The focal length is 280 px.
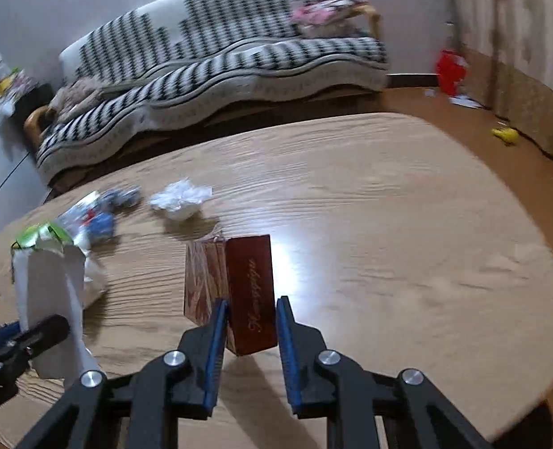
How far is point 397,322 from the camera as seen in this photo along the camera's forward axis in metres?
0.21

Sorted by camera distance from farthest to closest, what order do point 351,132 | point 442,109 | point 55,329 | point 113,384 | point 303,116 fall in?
point 442,109
point 303,116
point 351,132
point 55,329
point 113,384

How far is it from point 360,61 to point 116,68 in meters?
1.26

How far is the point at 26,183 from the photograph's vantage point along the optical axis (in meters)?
1.18

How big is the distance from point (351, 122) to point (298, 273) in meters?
0.33

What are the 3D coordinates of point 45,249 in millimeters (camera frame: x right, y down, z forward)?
(-152, 14, 133)

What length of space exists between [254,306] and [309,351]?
1.61 inches

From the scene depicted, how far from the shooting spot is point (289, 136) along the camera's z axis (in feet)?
1.48

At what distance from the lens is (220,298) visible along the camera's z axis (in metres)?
0.12

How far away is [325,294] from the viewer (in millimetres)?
238

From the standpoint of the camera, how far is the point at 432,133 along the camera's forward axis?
16.02 inches

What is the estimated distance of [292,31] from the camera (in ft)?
3.98

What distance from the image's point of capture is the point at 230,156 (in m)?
0.44

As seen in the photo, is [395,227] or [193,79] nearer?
[395,227]

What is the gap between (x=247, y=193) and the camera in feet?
1.18

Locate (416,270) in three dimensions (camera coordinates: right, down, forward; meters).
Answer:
(0.137, 0.042, 0.238)

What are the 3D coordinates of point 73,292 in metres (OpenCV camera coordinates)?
(-0.138, 0.045, 0.146)

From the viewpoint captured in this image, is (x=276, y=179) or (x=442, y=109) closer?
(x=276, y=179)

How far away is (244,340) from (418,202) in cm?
27.5

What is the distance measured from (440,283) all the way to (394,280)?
4.8 cm

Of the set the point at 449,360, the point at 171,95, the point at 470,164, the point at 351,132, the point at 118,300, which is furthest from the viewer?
the point at 171,95

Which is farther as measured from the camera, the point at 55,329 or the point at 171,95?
the point at 171,95

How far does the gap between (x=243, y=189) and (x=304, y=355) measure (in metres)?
0.30
